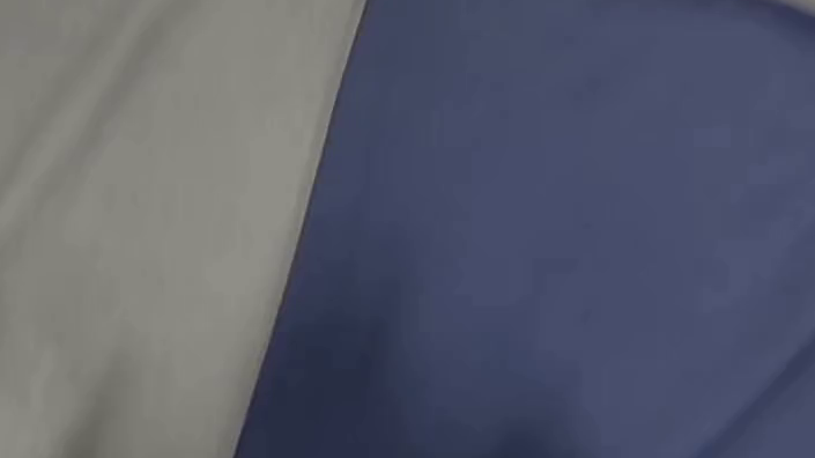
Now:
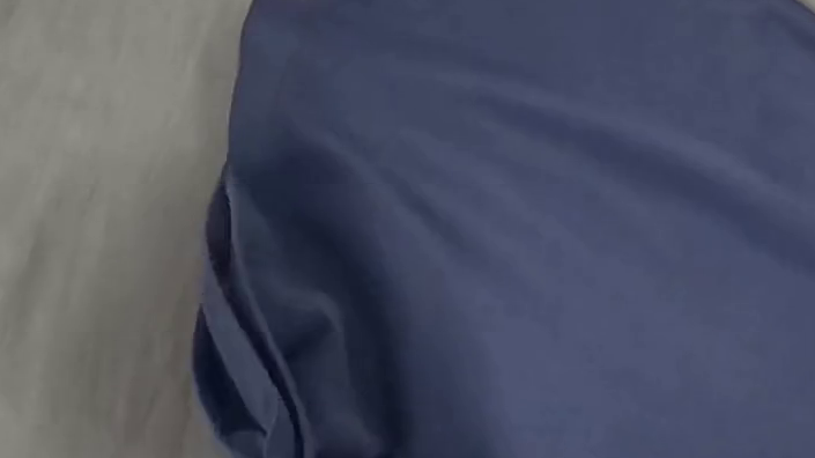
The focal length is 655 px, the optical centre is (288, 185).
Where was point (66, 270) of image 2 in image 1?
[129, 422]
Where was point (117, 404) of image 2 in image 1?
out of view
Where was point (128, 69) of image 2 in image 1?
[185, 243]
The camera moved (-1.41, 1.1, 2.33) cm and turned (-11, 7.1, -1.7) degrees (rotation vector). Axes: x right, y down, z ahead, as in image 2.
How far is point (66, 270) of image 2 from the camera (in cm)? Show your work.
In image 1: (129, 422)
Lens distortion: too large to triangulate
Depth ≈ 15.8 cm
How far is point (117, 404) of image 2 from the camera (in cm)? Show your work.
In image 1: out of view, so can't triangulate
Depth ≈ 14.6 cm
